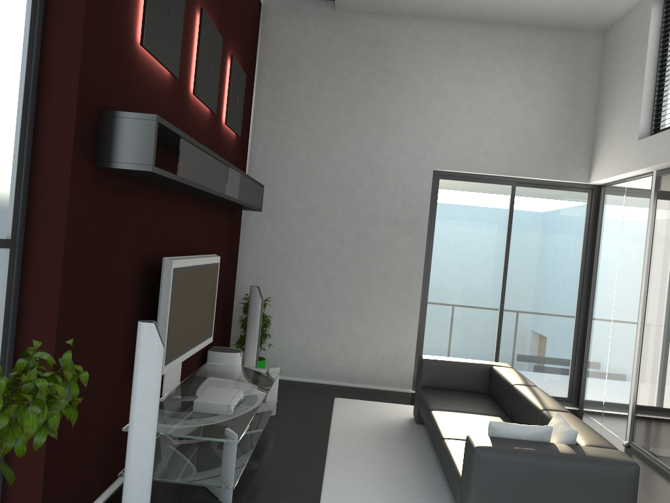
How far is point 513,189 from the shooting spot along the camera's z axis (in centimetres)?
703

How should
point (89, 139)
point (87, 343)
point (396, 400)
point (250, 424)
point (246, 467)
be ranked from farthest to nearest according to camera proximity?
1. point (396, 400)
2. point (250, 424)
3. point (246, 467)
4. point (87, 343)
5. point (89, 139)

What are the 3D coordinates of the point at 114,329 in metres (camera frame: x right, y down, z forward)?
(-1.34, 0.47, 3.51)

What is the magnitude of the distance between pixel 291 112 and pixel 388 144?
1.24 metres

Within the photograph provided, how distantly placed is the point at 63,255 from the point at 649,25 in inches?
228

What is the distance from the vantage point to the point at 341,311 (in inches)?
276

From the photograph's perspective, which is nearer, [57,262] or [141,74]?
[57,262]

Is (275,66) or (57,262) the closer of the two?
(57,262)

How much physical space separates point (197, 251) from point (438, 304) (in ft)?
10.5

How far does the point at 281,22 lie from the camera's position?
23.0ft

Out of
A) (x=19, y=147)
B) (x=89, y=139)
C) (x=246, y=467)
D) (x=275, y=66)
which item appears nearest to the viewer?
(x=19, y=147)

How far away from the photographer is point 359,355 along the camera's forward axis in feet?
23.0

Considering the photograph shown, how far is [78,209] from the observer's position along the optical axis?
293 cm

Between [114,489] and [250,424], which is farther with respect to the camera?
[250,424]

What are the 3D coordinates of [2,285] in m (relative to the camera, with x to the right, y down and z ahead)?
(-1.55, 0.16, 2.70)

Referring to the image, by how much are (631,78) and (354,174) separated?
3.12 metres

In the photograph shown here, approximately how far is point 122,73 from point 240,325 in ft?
13.9

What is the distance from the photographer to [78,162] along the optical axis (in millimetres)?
2879

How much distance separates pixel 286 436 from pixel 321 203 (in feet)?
9.75

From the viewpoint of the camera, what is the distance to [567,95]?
6904mm

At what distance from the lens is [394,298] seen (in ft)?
23.0

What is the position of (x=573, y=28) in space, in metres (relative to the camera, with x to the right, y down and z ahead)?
(2.83, -2.64, 6.87)

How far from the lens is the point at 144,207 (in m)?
3.81
